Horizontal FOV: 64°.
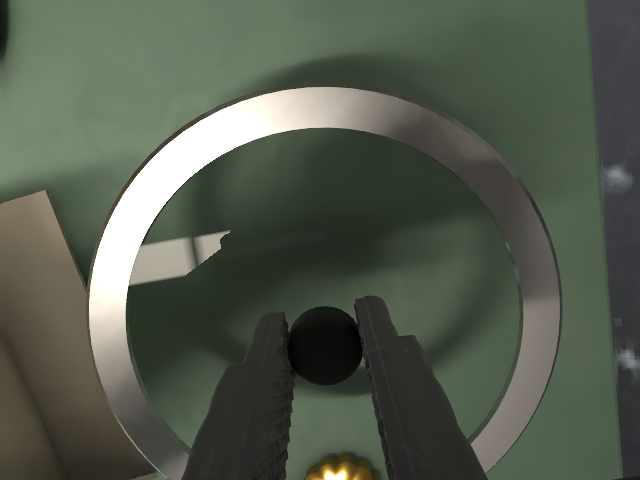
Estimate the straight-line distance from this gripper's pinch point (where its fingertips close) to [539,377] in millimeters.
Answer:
91

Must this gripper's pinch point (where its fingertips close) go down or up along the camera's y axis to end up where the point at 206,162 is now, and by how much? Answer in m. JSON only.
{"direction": "up", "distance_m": 0.066}

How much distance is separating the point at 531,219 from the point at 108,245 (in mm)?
164

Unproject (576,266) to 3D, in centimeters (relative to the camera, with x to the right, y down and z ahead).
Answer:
(15.5, 1.6, 31.0)

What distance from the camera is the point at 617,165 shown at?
1.03m

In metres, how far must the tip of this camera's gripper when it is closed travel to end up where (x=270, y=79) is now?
0.15

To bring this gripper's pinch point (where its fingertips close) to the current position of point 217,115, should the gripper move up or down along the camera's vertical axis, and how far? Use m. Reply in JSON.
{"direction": "up", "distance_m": 0.083}

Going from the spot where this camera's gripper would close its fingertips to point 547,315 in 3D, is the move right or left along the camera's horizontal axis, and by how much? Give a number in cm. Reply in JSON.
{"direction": "right", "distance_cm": 8.9}

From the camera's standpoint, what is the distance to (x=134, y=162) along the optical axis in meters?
0.30

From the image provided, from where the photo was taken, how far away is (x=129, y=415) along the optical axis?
0.21 meters

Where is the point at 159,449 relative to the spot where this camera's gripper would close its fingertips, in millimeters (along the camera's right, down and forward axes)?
(-70, 52, 12)

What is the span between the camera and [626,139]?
1.02 m

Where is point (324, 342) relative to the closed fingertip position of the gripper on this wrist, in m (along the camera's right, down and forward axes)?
(0.000, 0.000, -0.021)

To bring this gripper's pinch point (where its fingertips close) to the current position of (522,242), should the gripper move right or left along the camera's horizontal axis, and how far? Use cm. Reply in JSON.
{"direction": "right", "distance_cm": 7.7}

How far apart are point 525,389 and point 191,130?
169 mm

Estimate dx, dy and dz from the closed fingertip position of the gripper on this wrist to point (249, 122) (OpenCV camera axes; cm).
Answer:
(-2.8, -8.1, -1.4)

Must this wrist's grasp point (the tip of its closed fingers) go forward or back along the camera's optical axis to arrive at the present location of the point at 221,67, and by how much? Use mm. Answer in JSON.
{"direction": "forward", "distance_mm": 82}

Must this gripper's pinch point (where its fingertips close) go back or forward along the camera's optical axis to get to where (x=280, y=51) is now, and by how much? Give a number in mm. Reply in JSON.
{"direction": "forward", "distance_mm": 80}

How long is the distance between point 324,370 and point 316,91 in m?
0.10

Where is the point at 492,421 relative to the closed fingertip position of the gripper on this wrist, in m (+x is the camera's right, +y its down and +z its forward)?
(0.070, 0.039, 0.010)
